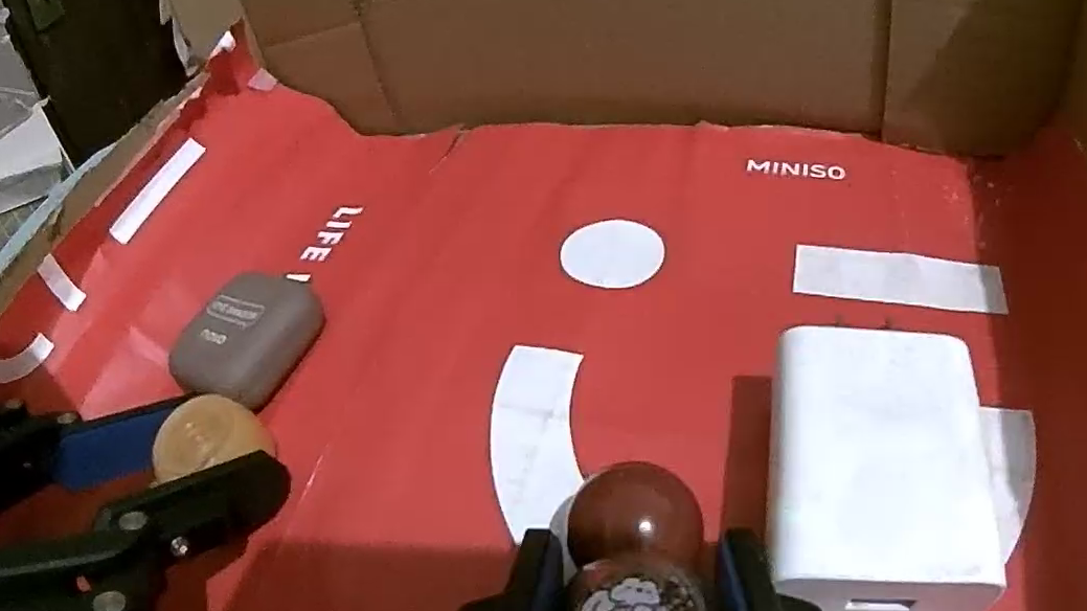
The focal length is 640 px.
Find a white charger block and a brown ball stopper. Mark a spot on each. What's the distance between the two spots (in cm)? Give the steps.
White charger block: at (881, 507), depth ~ 10.7 cm
Brown ball stopper: at (631, 507), depth ~ 11.7 cm
Difference across the image ~ 4.5 cm
Depth difference = 11.7 - 10.7 = 1.0 cm
Distance = sqrt(difference across the image**2 + depth difference**2) = sqrt(4.5**2 + 1.0**2) = 4.6 cm
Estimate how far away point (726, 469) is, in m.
0.15
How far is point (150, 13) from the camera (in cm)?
75.8
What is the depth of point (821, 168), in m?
0.21
